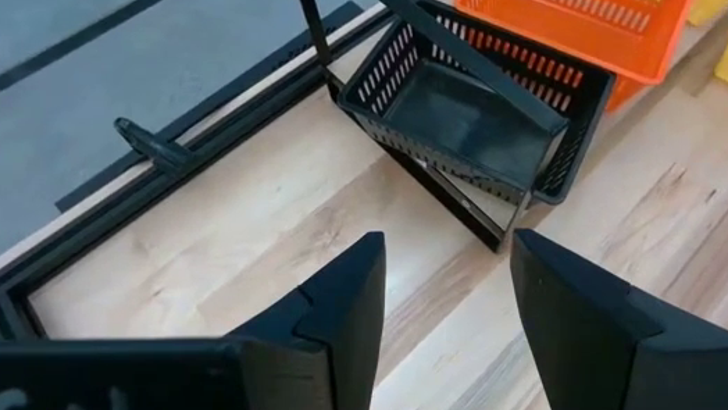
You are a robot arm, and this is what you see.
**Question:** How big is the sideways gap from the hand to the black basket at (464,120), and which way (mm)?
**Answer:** 35 mm to the right

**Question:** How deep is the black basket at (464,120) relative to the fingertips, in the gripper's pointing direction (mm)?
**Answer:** 254 mm

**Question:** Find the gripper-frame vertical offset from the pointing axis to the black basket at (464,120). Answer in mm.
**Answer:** 28 mm down

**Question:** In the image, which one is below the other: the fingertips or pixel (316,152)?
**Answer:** the fingertips

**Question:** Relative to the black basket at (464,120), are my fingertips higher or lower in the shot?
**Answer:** lower

